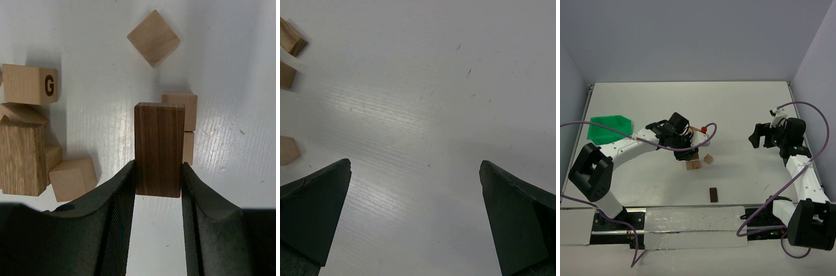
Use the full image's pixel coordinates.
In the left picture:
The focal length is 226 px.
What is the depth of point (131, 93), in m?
0.209
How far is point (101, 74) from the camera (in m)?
0.204
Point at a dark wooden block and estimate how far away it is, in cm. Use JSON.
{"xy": [159, 148], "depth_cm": 13.6}
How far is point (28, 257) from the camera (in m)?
0.041
